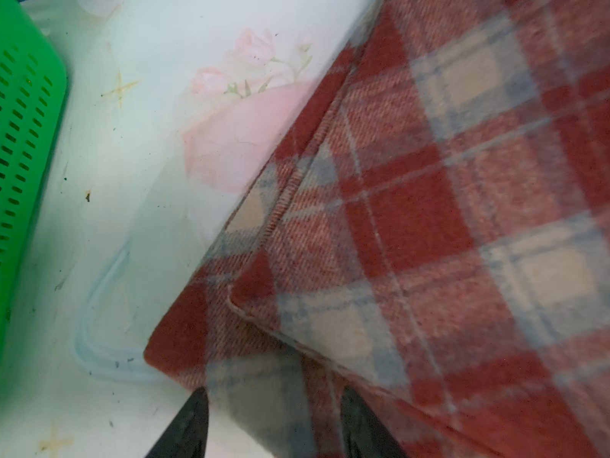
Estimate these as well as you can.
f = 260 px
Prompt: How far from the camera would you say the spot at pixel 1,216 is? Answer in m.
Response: Looks like 0.136 m.

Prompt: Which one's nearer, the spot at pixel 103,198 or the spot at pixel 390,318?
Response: The spot at pixel 390,318 is nearer the lens.

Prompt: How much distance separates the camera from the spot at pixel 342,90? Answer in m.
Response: Roughly 0.148 m.

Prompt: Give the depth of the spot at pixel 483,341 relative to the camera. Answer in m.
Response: 0.108 m or so.

